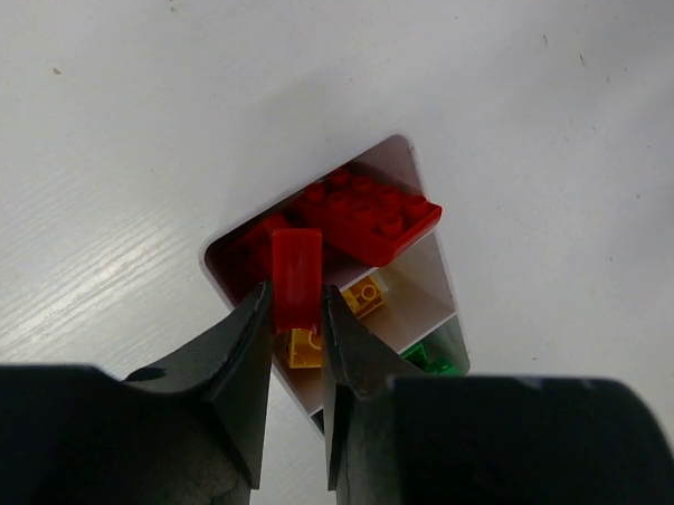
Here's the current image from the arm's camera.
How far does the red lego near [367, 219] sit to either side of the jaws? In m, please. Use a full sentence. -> The left-right offset of the red lego near [367, 219] with respect to the end effector is 0.027 meters to the right.
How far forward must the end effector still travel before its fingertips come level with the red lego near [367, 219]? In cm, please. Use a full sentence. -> For the fingertips to be even with the red lego near [367, 219], the arm must advance 4.3 centimeters.
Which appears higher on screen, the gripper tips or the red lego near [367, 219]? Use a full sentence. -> In the photo, the red lego near [367, 219] appears higher than the gripper tips.
